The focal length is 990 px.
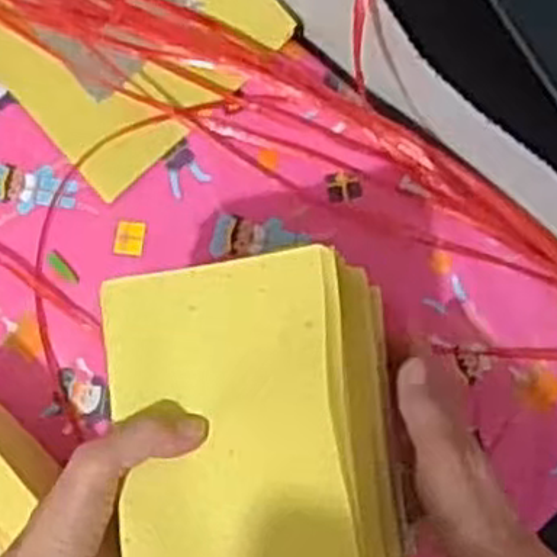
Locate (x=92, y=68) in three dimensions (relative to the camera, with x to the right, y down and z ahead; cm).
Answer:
(-11.6, -12.9, 61.8)

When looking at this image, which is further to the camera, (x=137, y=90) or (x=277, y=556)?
(x=137, y=90)

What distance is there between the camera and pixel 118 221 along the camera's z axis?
615 mm

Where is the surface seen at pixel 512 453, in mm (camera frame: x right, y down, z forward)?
(137, 103, 588)

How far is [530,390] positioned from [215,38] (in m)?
0.283

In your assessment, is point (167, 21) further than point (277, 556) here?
Yes

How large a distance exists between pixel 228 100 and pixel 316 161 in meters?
0.066

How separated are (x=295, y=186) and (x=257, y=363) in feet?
0.610

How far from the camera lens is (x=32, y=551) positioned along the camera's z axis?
44.1 cm

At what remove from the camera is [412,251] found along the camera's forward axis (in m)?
0.608

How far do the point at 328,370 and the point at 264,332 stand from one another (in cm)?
3.6

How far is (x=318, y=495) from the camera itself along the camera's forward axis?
43.5 cm

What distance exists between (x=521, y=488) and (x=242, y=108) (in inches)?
11.09

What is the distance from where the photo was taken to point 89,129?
24.36 inches

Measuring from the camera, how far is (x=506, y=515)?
1.530 ft

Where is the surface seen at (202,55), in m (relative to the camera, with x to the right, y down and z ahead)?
(-0.047, -0.135, 0.617)

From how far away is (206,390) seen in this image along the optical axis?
1.532 feet

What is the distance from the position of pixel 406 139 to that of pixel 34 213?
0.234 meters

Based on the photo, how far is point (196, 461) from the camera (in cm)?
46.2

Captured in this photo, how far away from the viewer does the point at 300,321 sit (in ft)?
1.470
